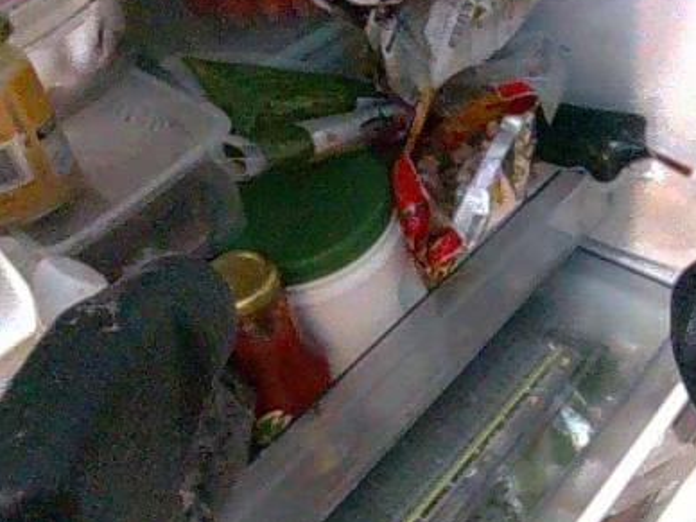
Which has the lower depth value, point (472,320) or point (101,22)? Point (101,22)
Estimate depth: point (379,266). 41.8 cm
How far does the green-lidded jar near (338,234) lie from the point of view of this shot? 40.2 cm
I'm wondering how far the green-lidded jar near (338,234) is from point (334,323). 5.2 cm
Between point (180,216) and point (101,22), how far is it? 12.1 cm
In this picture, how far from the camera is point (180,216)? 38.0 cm
